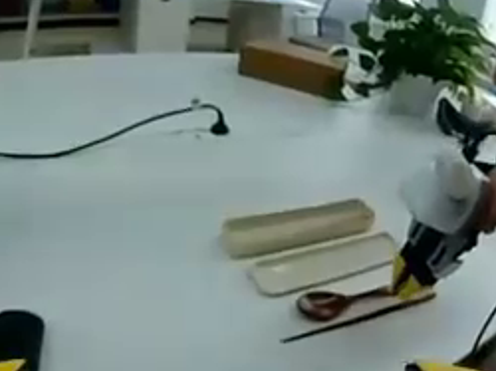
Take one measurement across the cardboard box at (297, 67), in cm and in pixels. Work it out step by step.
True span ≈ 30.1 cm
Endpoints: (240, 51), (342, 80)
Span in pixels = √((342 - 240)² + (80 - 51)²) = 106 px
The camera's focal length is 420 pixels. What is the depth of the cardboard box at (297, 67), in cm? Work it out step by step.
Distance from the camera = focal length × true span / span in pixels = 420 × 30.1 / 106 = 119.3 cm
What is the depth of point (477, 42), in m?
1.03
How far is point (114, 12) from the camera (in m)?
4.89
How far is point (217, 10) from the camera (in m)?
5.05
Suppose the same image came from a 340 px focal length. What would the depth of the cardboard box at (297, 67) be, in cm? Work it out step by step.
Distance from the camera = focal length × true span / span in pixels = 340 × 30.1 / 106 = 96.5 cm
